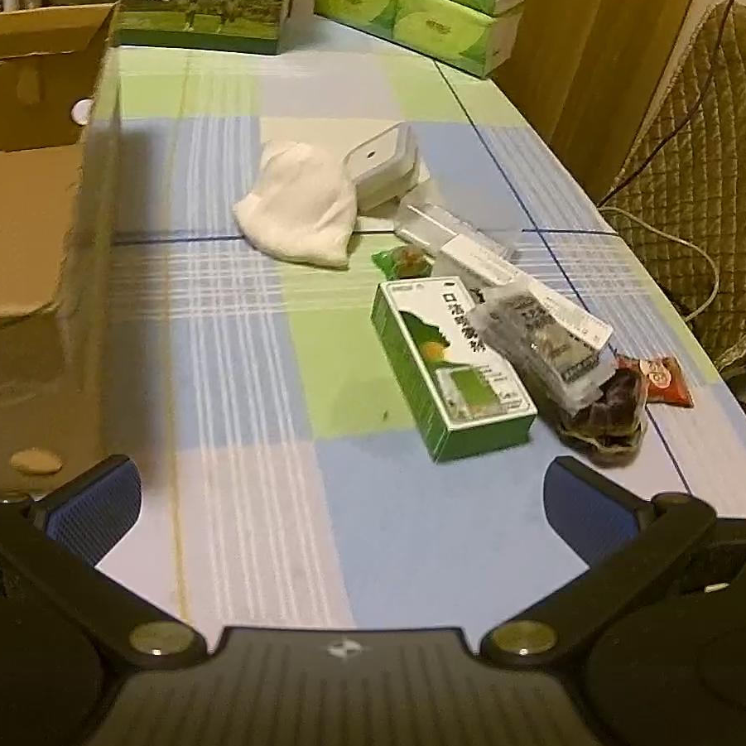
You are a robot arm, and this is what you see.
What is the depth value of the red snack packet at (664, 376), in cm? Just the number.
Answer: 37.8
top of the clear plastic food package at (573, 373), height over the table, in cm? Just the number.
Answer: 5.0
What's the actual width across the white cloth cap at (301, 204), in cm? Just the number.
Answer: 7.8
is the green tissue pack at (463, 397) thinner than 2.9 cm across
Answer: no
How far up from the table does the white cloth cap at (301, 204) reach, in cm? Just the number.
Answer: 5.0
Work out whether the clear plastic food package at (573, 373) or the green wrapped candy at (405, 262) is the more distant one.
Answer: green wrapped candy
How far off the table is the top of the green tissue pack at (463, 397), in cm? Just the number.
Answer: 3.1
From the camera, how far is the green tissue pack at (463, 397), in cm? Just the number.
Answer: 32.3
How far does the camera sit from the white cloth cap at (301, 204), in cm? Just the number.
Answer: 42.7
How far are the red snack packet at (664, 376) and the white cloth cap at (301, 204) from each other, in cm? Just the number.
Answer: 27.8
